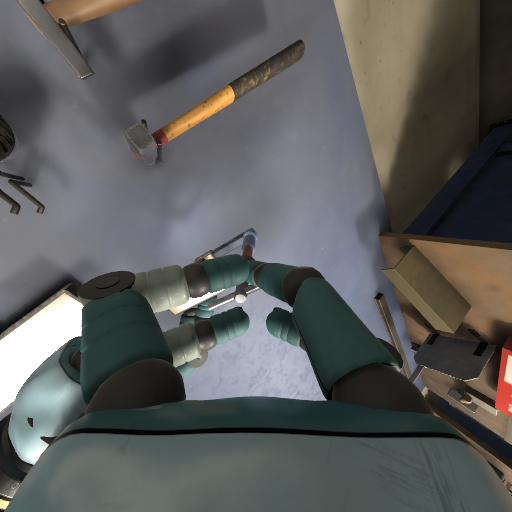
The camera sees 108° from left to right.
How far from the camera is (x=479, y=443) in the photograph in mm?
1111

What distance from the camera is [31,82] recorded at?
247 mm

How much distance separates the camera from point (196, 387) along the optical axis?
45.8cm

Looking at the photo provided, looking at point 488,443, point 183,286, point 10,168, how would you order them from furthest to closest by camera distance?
point 488,443 → point 10,168 → point 183,286

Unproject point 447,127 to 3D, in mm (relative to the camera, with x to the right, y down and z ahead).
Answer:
(783, -525, 757)

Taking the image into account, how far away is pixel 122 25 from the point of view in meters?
0.273

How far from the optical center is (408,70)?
588mm

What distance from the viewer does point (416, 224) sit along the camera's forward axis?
2.202 ft

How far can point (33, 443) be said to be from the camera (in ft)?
0.359

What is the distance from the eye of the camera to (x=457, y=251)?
1.626 feet

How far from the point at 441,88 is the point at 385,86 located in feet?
1.112

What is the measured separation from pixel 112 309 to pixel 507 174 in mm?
1150

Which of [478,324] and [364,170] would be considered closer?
[364,170]

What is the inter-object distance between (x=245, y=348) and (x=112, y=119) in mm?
546

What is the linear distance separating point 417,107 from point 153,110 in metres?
0.853

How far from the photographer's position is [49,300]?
0.272 m

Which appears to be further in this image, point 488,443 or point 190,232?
point 488,443

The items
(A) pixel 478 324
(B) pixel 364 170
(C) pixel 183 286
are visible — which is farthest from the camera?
(A) pixel 478 324

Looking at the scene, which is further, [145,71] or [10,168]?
[145,71]

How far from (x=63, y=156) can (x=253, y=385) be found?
0.654 meters

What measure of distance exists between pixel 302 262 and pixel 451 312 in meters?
0.484

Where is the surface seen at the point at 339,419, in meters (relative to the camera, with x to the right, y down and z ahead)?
(0.014, 0.027, 0.031)

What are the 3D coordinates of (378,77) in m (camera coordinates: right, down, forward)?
(0.356, -0.519, 0.538)
